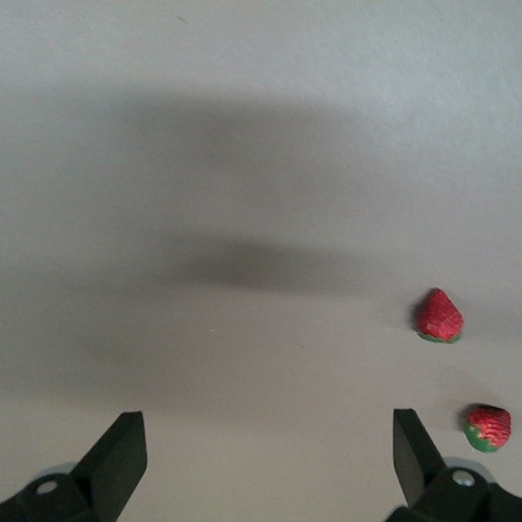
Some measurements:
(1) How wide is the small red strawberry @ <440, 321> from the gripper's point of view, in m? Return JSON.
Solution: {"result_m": 0.029}
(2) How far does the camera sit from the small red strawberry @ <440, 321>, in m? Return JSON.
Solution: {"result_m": 0.298}
